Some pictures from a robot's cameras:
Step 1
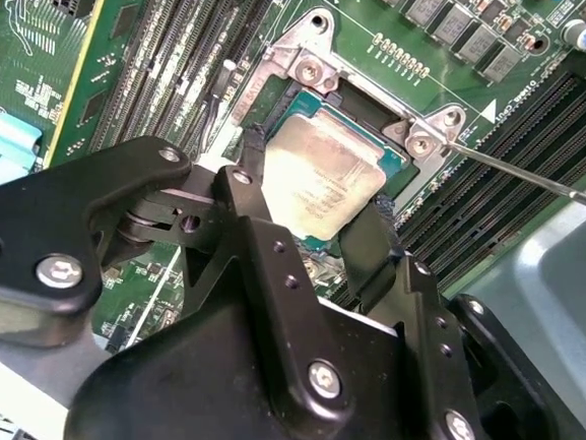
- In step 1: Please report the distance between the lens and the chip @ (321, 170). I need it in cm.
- 14 cm
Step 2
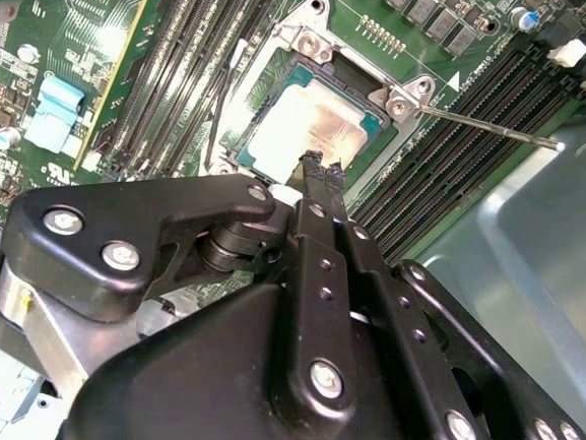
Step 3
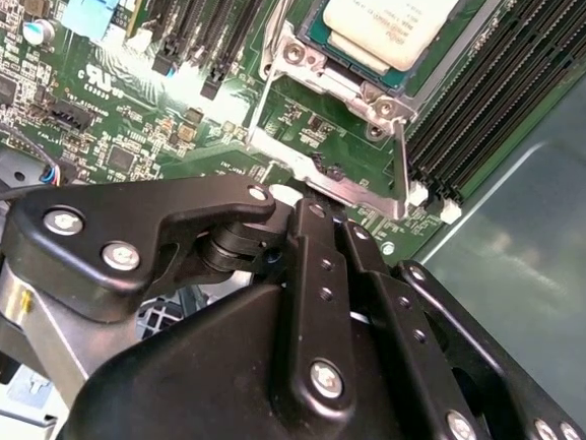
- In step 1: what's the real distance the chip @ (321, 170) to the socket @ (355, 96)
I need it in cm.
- 3 cm
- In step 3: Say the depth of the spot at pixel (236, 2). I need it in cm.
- 16 cm
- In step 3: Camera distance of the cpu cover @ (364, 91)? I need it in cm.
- 17 cm
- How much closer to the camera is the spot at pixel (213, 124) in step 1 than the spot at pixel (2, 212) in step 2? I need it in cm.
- 7 cm
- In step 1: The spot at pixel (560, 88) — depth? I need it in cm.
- 13 cm
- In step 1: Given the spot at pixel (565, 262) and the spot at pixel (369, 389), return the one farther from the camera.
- the spot at pixel (565, 262)
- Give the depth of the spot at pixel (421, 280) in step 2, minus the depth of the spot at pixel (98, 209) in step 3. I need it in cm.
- 4 cm
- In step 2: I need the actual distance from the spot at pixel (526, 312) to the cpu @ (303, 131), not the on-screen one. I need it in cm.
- 11 cm
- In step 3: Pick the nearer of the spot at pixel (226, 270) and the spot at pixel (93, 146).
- the spot at pixel (226, 270)
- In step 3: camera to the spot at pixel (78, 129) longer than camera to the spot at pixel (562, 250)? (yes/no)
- yes
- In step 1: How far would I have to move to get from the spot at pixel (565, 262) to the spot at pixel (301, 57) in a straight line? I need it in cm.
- 12 cm
